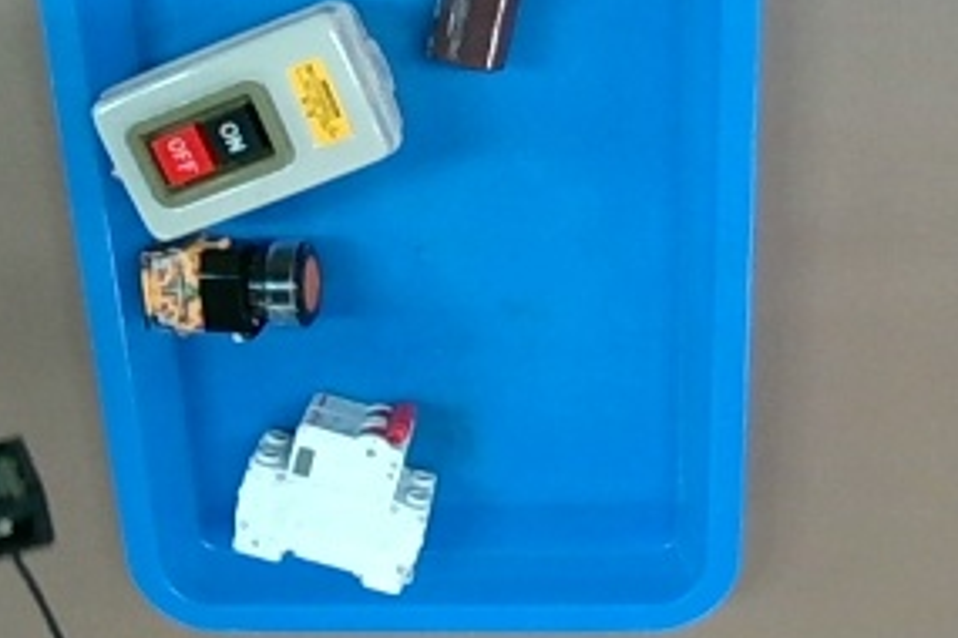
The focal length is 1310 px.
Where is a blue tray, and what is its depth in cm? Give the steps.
Location: (542, 266)
Endpoints: (75, 218), (751, 218)
Span in pixels = 751 - 75 = 676 px
True span ≈ 26.1 cm
Depth = focal length × true span / span in pixels = 1310 × 26.1 / 676 = 50.6 cm
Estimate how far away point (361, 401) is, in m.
0.564
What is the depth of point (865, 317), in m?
0.543
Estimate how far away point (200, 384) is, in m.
0.563
